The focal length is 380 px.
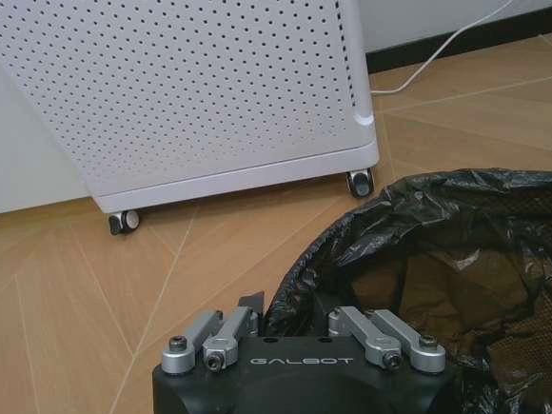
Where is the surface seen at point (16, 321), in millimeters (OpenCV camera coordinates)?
(-491, 216, 689)

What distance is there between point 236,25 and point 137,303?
1.535ft

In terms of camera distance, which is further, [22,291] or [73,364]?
[22,291]

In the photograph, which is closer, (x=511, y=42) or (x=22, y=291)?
(x=22, y=291)

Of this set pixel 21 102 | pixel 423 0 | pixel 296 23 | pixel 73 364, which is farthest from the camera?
pixel 423 0

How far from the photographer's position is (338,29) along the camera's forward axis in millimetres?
497

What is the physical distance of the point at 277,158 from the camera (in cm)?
63.5

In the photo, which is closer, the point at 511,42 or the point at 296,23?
the point at 296,23

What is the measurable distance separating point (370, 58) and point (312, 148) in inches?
21.72

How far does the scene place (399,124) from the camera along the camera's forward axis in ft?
2.692

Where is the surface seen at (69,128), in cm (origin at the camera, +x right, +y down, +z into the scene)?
(-35.5, -13.4, 63.7)

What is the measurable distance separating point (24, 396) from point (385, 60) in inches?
42.37

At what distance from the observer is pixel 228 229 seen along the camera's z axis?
2.344 feet

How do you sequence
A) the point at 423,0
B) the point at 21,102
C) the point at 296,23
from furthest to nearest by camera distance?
the point at 423,0 > the point at 21,102 > the point at 296,23

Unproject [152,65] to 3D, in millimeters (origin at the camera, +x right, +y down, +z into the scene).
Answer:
(-181, -208, 551)

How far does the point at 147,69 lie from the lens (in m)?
0.557

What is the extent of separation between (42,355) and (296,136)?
1.815 ft

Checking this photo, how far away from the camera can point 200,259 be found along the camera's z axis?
26.57 inches

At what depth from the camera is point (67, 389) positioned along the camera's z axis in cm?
53.8

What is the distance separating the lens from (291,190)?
2.466 feet

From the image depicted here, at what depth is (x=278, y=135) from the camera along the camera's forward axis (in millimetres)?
606

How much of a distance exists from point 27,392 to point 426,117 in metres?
0.886

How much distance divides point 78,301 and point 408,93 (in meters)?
0.849
